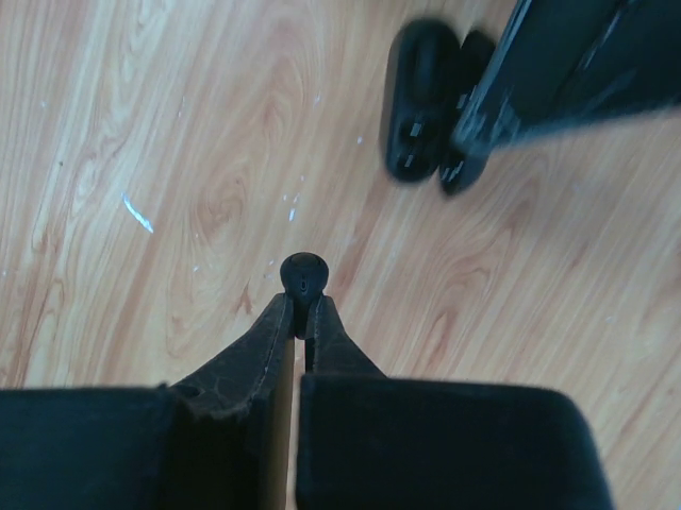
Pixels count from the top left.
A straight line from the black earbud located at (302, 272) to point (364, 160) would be 20.0 cm long.
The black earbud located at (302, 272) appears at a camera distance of 14.0 cm.
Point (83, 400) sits 3.2 cm from the camera.
